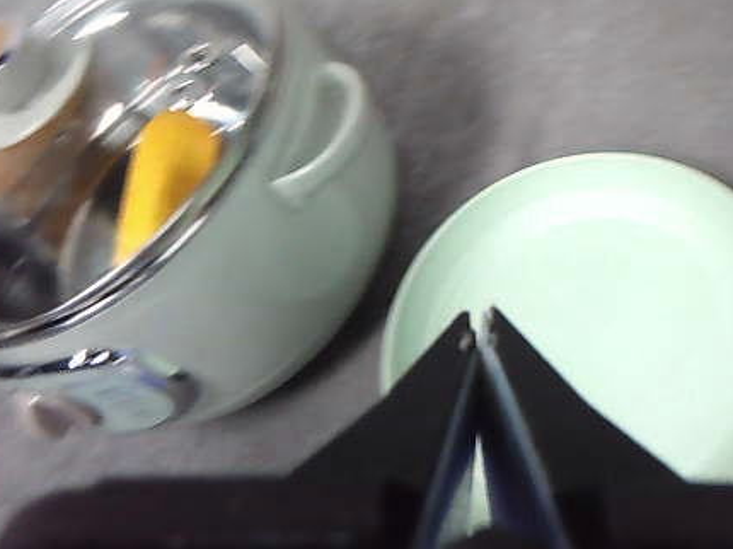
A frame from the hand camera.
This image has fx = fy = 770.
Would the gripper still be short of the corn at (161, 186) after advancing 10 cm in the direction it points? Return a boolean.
True

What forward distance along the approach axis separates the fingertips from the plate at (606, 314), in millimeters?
~217 mm.

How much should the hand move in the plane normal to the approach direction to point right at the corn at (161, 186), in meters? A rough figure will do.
0.18 m left; 0.08 m down.

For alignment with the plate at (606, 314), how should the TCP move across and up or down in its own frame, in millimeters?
63 mm right; 128 mm down.

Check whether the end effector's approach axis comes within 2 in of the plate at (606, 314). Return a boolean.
False

